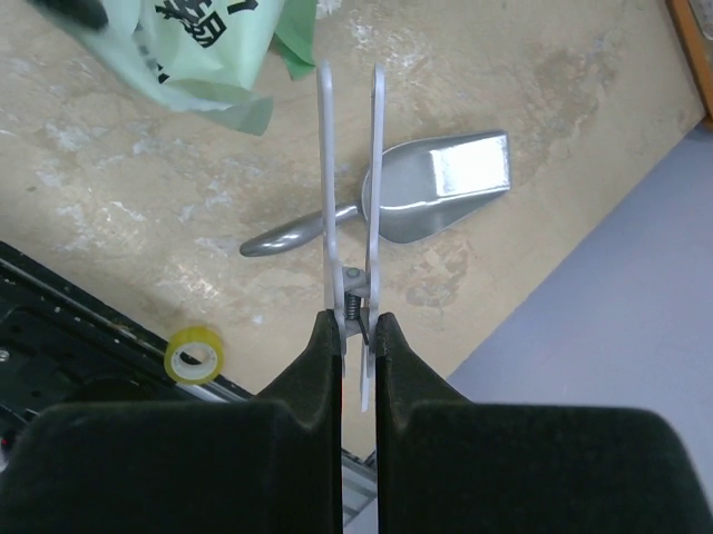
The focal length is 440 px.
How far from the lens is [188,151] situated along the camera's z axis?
0.319 m

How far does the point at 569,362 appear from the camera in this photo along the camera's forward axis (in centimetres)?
42.5

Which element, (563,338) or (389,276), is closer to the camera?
(389,276)

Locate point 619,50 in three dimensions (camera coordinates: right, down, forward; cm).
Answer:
(23.7, -20.6, 40.0)

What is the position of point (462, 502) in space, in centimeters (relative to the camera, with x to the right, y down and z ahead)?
(0.7, 1.6, 3.0)

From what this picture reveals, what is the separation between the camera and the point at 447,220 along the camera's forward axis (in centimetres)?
37.2

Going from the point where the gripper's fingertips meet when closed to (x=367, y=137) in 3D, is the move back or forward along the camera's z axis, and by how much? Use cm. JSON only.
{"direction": "forward", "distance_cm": 20.6}

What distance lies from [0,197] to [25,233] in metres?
0.027

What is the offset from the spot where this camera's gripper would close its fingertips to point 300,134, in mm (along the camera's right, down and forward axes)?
(-48, -124, 190)

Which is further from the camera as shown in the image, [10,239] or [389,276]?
[389,276]

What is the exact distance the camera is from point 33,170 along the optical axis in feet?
0.962

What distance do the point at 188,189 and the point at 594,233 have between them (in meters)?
0.416

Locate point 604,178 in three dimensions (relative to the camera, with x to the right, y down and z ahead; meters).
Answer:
(0.249, -0.098, 0.449)

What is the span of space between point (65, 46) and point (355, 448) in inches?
17.56

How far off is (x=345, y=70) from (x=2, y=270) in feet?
0.947

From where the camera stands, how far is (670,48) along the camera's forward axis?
0.416 meters

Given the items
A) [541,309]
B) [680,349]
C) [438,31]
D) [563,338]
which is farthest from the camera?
[541,309]

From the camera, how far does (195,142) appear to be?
31.8 centimetres

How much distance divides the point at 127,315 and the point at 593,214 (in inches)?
18.03

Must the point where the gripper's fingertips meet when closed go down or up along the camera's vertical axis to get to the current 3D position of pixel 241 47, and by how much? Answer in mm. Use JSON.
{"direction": "up", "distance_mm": 109}

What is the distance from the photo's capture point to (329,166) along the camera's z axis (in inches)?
5.45

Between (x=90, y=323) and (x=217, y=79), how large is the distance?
0.258 m

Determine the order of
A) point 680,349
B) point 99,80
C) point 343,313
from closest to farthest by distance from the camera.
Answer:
1. point 343,313
2. point 99,80
3. point 680,349

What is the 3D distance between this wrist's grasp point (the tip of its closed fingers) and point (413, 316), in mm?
292

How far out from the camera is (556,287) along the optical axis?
474 millimetres

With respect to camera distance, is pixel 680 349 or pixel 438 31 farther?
pixel 680 349

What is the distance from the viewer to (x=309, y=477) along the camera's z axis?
0.173 feet
